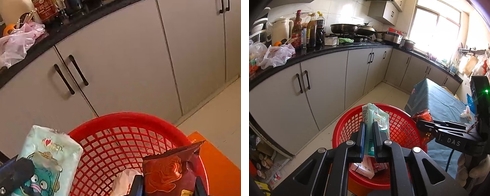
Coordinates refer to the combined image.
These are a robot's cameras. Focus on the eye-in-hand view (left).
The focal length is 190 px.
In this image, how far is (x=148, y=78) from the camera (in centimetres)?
79.1

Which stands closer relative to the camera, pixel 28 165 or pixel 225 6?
pixel 28 165

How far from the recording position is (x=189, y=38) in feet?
2.587

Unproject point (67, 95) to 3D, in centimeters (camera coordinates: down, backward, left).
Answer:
(-1.4, -65.1, 18.6)

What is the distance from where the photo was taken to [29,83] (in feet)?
1.858

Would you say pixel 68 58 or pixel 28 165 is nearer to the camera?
pixel 28 165

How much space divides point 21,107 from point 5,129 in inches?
4.02

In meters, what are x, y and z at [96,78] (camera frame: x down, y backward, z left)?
(-0.069, -0.682, 0.087)

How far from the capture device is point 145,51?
0.720 m

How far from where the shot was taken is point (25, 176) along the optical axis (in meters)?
0.136

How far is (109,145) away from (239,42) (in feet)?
3.584

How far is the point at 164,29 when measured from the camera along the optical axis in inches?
27.92

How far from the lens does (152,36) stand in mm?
702

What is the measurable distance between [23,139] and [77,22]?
434 millimetres

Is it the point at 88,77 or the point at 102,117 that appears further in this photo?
the point at 88,77

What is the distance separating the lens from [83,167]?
0.850ft

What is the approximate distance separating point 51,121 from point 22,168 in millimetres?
553
